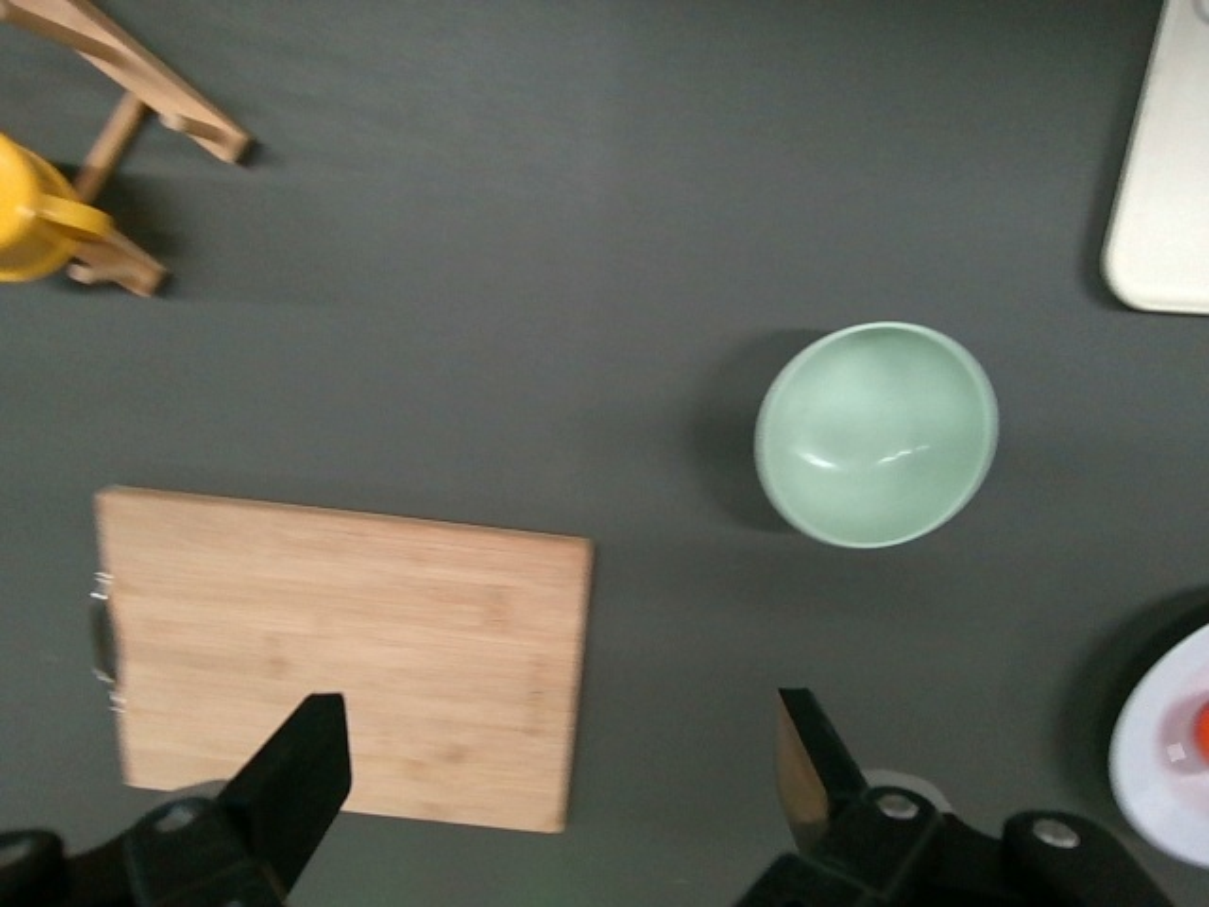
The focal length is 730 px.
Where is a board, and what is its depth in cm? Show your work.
Location: (250, 605)
Endpoints: (114, 636), (576, 686)
Apparent span = √((576 − 114)² + (686 − 636)²) = 465 px
Physical span ≈ 33.1 cm
Distance from the camera = focal length × physical span / apparent span = 730 × 33.1 / 465 = 52.0 cm
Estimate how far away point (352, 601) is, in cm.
50.2
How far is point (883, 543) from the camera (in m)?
0.436
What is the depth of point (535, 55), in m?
0.419
